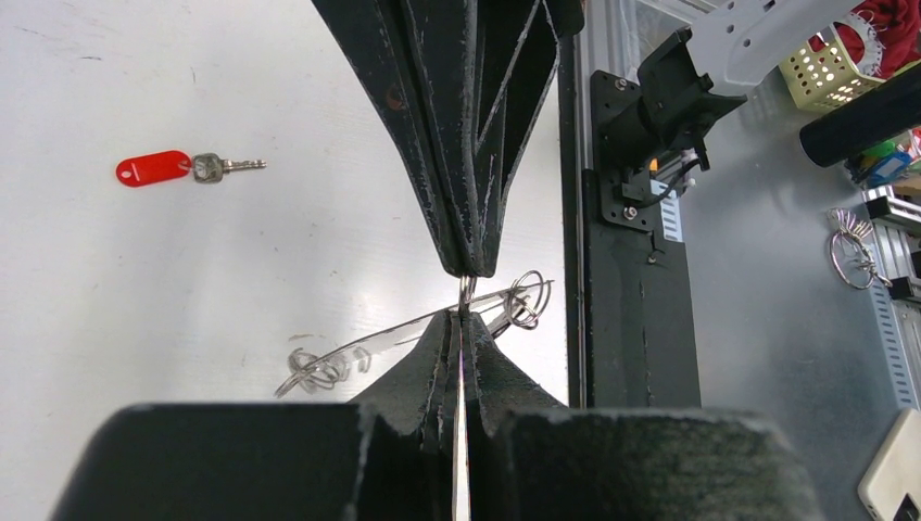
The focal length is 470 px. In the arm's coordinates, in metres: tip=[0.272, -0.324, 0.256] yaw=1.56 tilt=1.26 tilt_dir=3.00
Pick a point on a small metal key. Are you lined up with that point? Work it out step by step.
Small metal key: at (209, 167)
Where the gripper would land if lowered vertically: (352, 390)
Offset right in the picture ~ -0.126 m
Offset up in the picture ~ 0.162 m
Picture right, in the arm's axes = (cos(yaw), sin(yaw)) = (cos(1.56), sin(1.56)) = (0.011, 1.000)
Picture up, in the arm's axes = (-sin(yaw), cos(yaw)) = (-1.000, 0.011)
Move = offset right * picture right + offset up * picture up = -0.126 * (0.011, 1.000) + 0.162 * (-1.000, 0.011) = (-0.163, -0.124) m
New position = tip + move = (0.272, -0.324) + (-0.163, -0.124) = (0.109, -0.448) m
Length of the move = sqrt((-0.163)**2 + (-0.124)**2) = 0.205 m
Lined up (within 0.02 m)? 0.205 >= 0.02, so no
